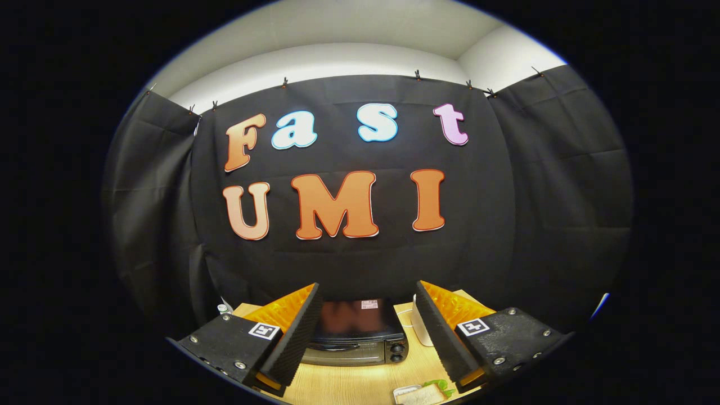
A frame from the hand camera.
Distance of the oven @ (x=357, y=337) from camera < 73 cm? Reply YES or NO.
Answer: YES
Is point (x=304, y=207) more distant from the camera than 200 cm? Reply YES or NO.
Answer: NO
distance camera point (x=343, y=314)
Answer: Roughly 41.0 cm
